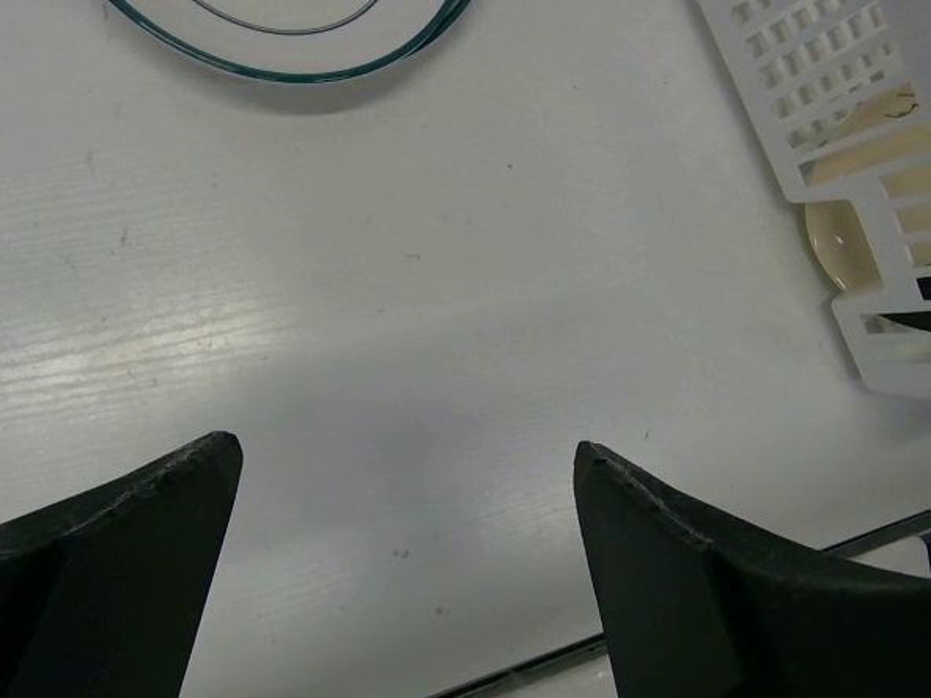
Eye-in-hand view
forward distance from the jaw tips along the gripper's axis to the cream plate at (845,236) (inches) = 8.9
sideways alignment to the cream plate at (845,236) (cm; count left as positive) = -26.0
